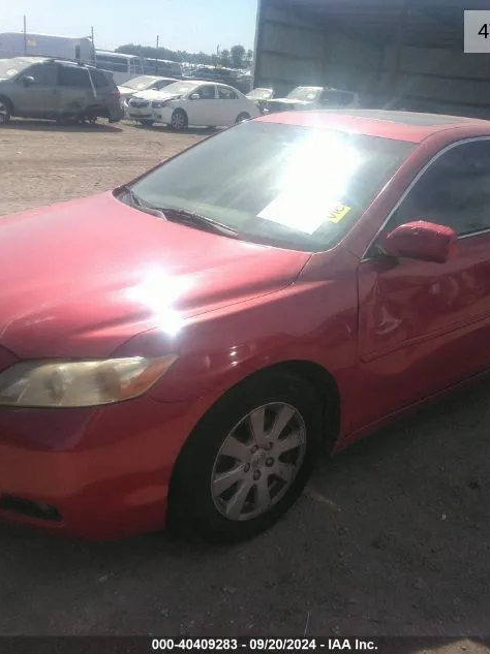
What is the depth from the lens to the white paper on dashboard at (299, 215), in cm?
303.1
